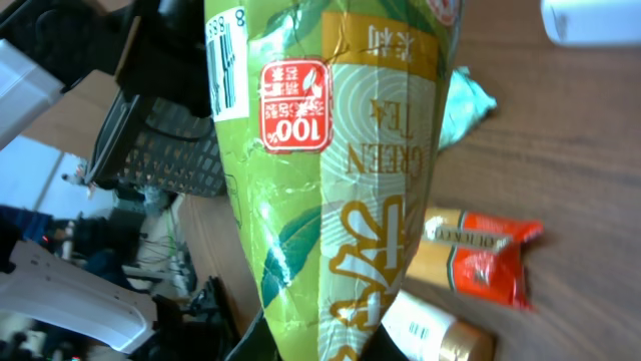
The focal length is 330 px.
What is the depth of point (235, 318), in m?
0.590
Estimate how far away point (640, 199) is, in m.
0.257
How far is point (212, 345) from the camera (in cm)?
53.4
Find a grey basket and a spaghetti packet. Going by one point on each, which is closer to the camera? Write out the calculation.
Grey basket: at (156, 150), depth ≈ 62.6 cm
Spaghetti packet: at (466, 261), depth ≈ 29.3 cm
Compare the depths: 29.3 < 62.6
Answer: spaghetti packet
